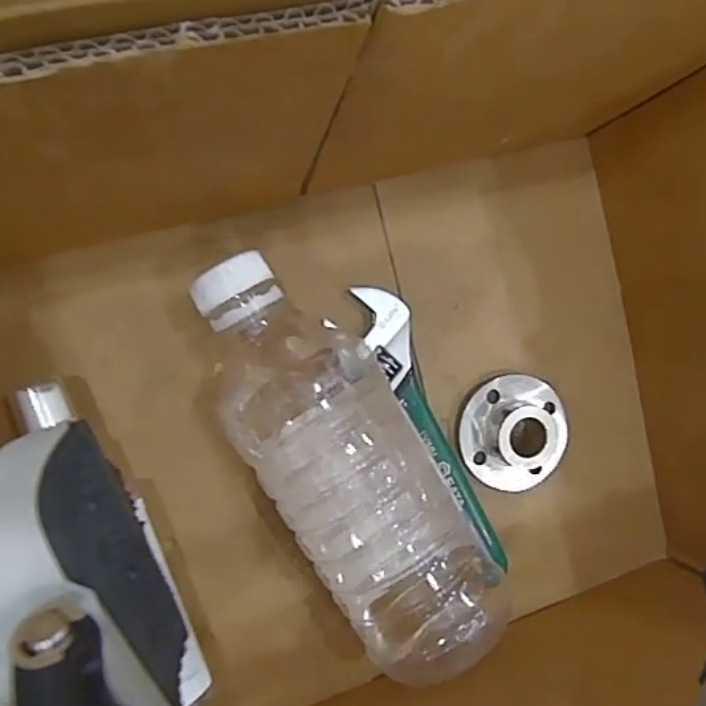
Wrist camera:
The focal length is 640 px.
Scanning the photo bottom row first and moving up, which gets encountered earlier, the white cap @ (237, 274) or the round metal flange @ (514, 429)? The round metal flange.
Cutting the print down the middle and keeping only the left piece, would you still have most of the white cap @ (237, 274)? Yes.
Which way, right or left in the camera view, would the round metal flange need to slide to close the horizontal gap with the white cap @ (237, 274)? Left.
Want the round metal flange closer to the image centre? Push it from which side, right or left? Right.
